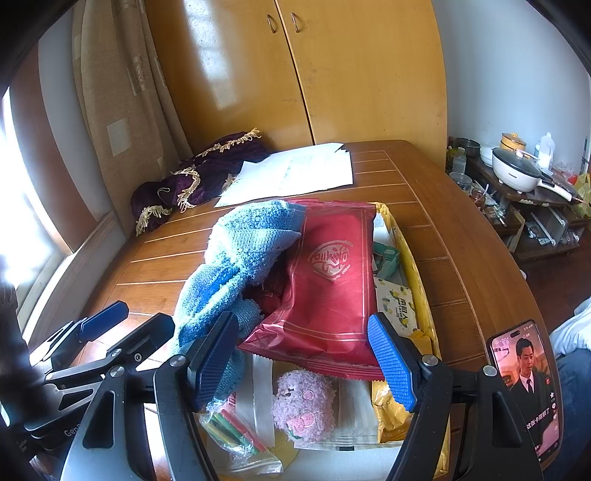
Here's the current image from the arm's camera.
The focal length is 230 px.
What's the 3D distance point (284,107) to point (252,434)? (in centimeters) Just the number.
71
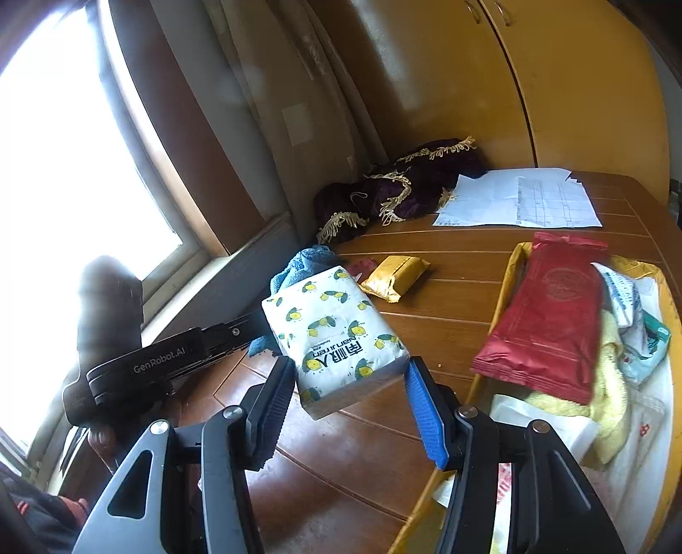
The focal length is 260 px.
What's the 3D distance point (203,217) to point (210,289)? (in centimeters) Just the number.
13
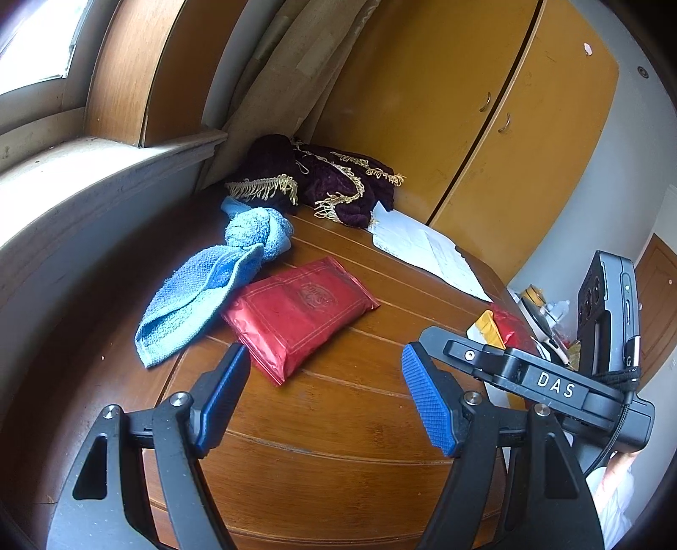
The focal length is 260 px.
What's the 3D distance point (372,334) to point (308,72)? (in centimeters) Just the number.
39
